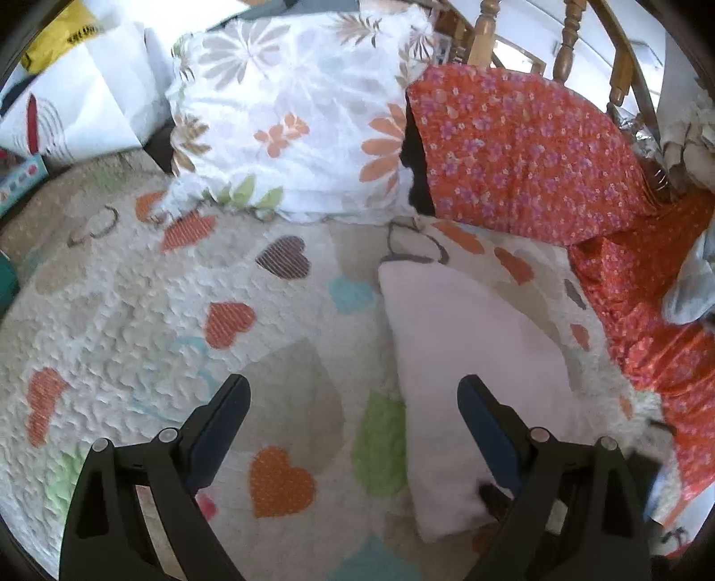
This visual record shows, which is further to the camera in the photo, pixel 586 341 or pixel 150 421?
pixel 586 341

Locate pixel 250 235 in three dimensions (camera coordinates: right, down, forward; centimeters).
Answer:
(-14.1, -8.8, 35.1)

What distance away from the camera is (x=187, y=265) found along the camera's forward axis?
0.972ft

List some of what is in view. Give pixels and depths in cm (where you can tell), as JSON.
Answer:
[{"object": "orange floral pillow", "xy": [523, 148], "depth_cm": 39.6}, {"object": "heart-patterned quilt", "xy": [133, 313], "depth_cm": 23.4}, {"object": "white floral pillow", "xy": [291, 111], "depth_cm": 32.2}, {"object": "wooden headboard", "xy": [568, 40]}, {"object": "small pale pink garment", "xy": [464, 357], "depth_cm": 24.6}]

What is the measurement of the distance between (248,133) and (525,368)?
1.544 ft

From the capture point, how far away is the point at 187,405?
0.195 m

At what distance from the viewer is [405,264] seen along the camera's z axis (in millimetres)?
323

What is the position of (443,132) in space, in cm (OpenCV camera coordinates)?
(16.1, -29.7, 40.7)

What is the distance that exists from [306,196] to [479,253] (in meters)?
0.296

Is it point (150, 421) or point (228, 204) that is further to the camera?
point (228, 204)

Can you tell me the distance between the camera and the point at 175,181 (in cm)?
34.6

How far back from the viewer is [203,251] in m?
0.316

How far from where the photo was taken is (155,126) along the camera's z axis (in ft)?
1.310

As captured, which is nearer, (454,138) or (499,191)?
(454,138)

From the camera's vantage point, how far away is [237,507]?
146 mm

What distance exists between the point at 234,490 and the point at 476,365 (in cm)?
23.8

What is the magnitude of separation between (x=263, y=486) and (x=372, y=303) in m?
0.222

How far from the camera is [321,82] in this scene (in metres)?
0.301
